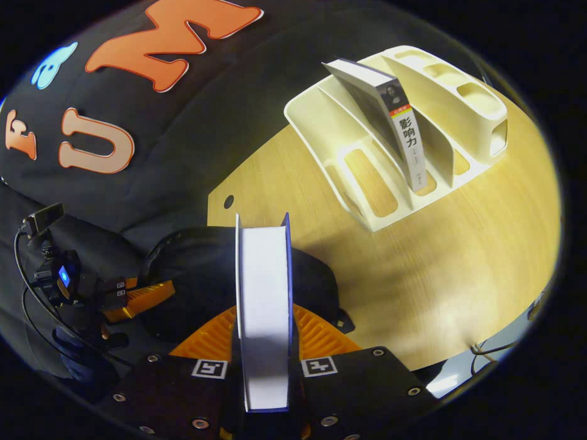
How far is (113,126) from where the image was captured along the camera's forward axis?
13.26 inches

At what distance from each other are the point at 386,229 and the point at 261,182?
402mm

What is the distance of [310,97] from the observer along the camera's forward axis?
29.9cm

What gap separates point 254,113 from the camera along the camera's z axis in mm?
511

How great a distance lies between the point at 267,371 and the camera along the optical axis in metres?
0.093

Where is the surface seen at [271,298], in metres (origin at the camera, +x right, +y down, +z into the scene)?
(-0.012, 0.054, 0.115)

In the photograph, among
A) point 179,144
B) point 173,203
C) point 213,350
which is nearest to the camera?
point 213,350

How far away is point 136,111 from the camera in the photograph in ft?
1.122

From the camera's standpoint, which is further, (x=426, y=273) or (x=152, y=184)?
(x=152, y=184)

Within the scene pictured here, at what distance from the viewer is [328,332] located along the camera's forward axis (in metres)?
0.097

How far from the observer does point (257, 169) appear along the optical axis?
2.076 ft

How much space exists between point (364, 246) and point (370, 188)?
121mm

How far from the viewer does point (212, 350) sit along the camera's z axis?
74 mm

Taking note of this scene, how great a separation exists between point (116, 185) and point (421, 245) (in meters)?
0.910

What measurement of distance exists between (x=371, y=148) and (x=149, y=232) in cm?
100.7

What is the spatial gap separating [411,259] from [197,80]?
609 millimetres

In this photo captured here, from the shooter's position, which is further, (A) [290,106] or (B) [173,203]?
(B) [173,203]

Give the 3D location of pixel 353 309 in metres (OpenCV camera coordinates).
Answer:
(0.106, 0.165, 0.300)

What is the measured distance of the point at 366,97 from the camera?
0.680 feet

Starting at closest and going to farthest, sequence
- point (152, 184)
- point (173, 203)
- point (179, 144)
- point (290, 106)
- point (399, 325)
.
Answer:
1. point (399, 325)
2. point (290, 106)
3. point (179, 144)
4. point (152, 184)
5. point (173, 203)

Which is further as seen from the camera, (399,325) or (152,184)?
(152,184)

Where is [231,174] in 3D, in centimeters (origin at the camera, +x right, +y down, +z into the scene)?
(-23.1, -19.8, 73.2)

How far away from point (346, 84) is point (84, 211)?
3.508 feet
